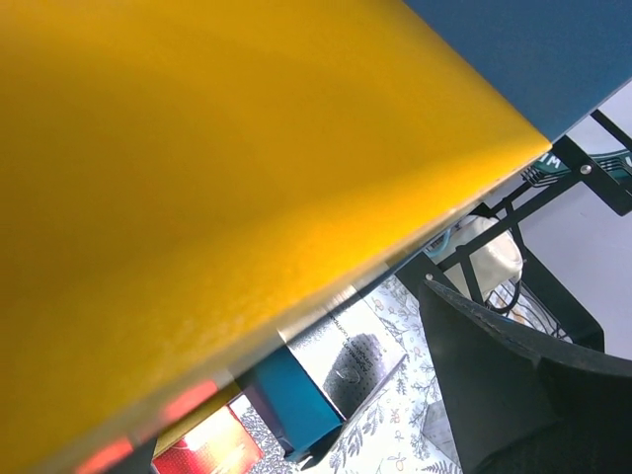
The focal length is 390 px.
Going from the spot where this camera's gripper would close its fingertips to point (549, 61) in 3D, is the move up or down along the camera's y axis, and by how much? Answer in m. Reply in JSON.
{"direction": "up", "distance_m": 0.067}

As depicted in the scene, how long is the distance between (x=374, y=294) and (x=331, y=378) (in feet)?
1.11

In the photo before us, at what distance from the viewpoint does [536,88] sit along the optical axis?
107mm

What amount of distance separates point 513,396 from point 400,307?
405mm

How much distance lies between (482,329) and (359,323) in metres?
0.07

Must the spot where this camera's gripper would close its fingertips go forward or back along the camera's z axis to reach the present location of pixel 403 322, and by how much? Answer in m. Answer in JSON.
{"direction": "forward", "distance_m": 0.315}

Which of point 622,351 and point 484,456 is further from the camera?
point 622,351

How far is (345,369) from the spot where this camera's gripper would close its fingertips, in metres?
0.03

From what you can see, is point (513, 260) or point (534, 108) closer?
point (534, 108)

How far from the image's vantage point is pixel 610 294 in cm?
63.3

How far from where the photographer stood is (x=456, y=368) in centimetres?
11.3

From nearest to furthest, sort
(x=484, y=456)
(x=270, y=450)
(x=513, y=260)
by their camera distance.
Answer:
(x=484, y=456) < (x=270, y=450) < (x=513, y=260)

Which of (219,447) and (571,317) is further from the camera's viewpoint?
(571,317)

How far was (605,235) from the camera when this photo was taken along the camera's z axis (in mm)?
615

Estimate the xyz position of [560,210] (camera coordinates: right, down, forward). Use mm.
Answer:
(424, -50, 645)

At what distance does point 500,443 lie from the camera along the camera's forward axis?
0.09 metres

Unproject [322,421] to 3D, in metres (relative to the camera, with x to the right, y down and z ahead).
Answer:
(0.005, 0.062, 0.132)

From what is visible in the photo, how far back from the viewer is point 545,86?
0.349 ft

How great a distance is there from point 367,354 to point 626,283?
676 mm

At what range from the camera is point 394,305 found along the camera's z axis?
0.47 metres

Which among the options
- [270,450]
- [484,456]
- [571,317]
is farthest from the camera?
[571,317]

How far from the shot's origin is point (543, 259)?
2.228ft

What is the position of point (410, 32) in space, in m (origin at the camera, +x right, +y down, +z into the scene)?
(0.028, -0.056, 0.104)

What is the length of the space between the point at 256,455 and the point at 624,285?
0.67m

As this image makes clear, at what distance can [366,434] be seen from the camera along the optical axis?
344 millimetres

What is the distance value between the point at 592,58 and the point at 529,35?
0.02 m

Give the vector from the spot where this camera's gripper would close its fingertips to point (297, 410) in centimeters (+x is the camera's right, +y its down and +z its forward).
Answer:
(-0.2, 4.2, -1.3)
